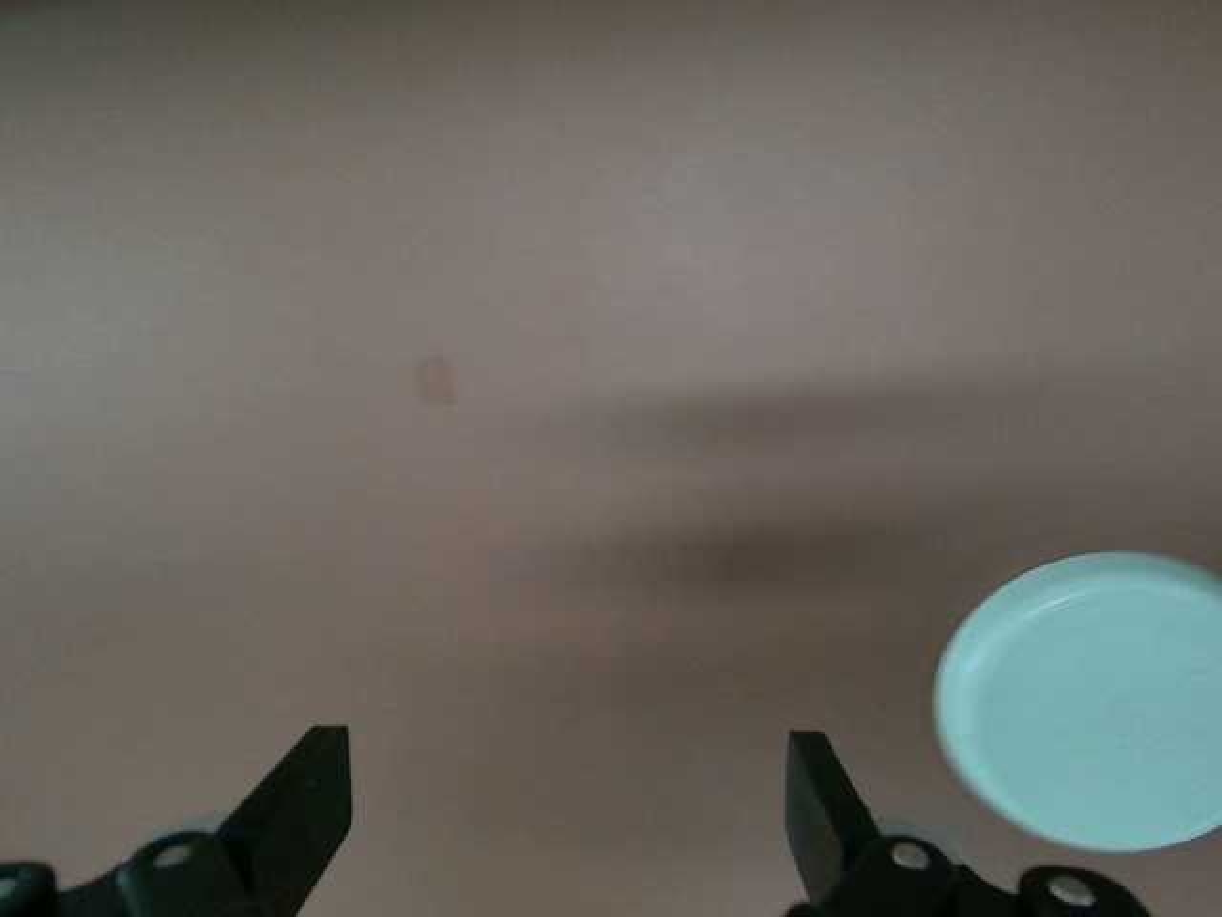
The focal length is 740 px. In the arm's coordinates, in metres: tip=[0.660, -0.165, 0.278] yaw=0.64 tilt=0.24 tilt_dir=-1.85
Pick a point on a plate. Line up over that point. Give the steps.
Plate: pixel (1079, 682)
Where the gripper would land: (690, 461)
Offset right in the picture ≈ 0.225 m
Offset up in the picture ≈ -0.124 m
Picture right, in the arm's axes = (cos(yaw), sin(yaw)) = (cos(0.64), sin(0.64)) = (0.802, 0.597)
Picture up, in the arm's axes = (-sin(yaw), cos(yaw)) = (-0.597, 0.802)
Move = offset right × picture right + offset up × picture up = 0.225 × (0.802, 0.597) + (-0.124) × (-0.597, 0.802) = (0.254, 0.035) m
New position = tip + move = (0.660, -0.165) + (0.254, 0.035) = (0.914, -0.130) m
Distance to move = √(0.254² + 0.035²) = 0.256 m
Lined up before the move (within 0.02 m)? 0.256 ≥ 0.02, so no
